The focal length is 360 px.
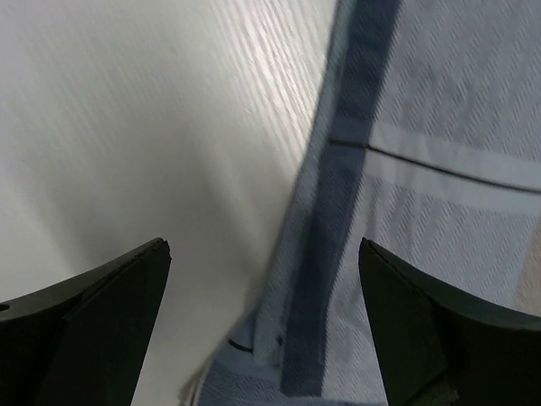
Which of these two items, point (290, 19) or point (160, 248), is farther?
point (290, 19)

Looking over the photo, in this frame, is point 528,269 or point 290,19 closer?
point 290,19

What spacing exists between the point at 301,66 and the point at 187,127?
6.8cm

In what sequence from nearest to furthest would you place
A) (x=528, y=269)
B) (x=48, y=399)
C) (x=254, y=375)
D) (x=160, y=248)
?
(x=48, y=399) → (x=160, y=248) → (x=254, y=375) → (x=528, y=269)

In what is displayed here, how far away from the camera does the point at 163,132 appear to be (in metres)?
0.187

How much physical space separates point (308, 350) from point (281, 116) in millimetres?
130

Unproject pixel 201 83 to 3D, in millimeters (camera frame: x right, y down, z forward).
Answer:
(-35, -61, 182)

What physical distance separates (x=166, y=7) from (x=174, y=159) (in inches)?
2.90

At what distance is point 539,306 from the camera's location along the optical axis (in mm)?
244

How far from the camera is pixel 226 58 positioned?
180 millimetres

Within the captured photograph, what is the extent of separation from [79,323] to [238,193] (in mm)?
125

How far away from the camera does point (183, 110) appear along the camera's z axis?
18.5 cm

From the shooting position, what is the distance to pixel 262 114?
189mm

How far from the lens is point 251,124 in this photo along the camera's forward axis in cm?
19.0

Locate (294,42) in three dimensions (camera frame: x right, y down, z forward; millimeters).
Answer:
(12, -83, 182)

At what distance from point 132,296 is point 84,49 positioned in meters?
0.129

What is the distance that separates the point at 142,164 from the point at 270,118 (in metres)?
0.072

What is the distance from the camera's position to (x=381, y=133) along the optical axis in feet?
0.625

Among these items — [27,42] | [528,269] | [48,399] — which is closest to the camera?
[48,399]

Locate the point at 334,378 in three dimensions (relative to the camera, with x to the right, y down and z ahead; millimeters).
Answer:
(36, 99, 197)

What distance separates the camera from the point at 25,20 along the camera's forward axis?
0.167 meters

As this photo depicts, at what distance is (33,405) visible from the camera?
7.1cm

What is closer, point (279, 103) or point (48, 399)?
point (48, 399)
